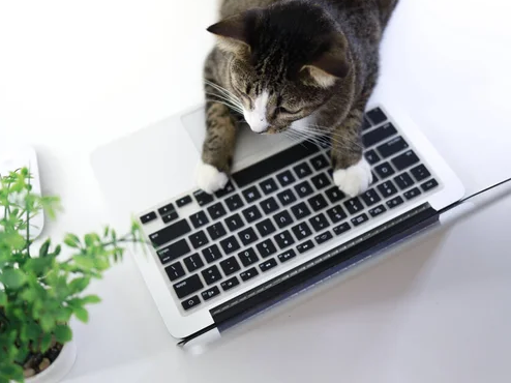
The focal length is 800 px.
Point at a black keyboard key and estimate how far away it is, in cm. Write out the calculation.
Pixel: (274, 163)
Edge pixels: (235, 181), (316, 145)
Size in pixels = √((316 - 235)² + (181 - 145)²) = 89 px
Actual size ≈ 9.1 cm
Depth = focal length · actual size / size in pixels = 800 · 9.1 / 89 = 81.8 cm
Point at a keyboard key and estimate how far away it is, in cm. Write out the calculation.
Pixel: (170, 233)
Edge pixels: (151, 241), (188, 225)
Size in pixels = √((188 - 151)² + (241 - 225)²) = 40 px
Actual size ≈ 4.0 cm
Depth = focal length · actual size / size in pixels = 800 · 4.0 / 40 = 80.0 cm
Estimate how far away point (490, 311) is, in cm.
76.7
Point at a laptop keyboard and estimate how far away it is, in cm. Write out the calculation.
Pixel: (276, 213)
Edge pixels: (162, 263), (417, 155)
Size in pixels = √((417 - 162)² + (263 - 155)²) = 277 px
Actual size ≈ 27.5 cm
Depth = focal length · actual size / size in pixels = 800 · 27.5 / 277 = 79.4 cm
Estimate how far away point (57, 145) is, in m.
0.865
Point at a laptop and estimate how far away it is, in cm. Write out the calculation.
Pixel: (265, 212)
Edge pixels: (113, 209), (460, 184)
Size in pixels = √((460 - 113)² + (209 - 184)²) = 348 px
Actual size ≈ 34.7 cm
Depth = focal length · actual size / size in pixels = 800 · 34.7 / 348 = 79.8 cm
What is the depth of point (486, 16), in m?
0.921
